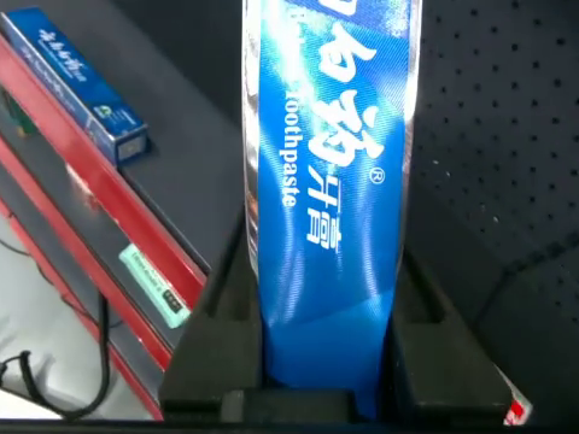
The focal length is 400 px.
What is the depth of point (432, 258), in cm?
45.9
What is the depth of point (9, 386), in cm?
102.3
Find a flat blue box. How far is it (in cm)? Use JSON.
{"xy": [74, 78], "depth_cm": 38.1}
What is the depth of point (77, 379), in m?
1.078
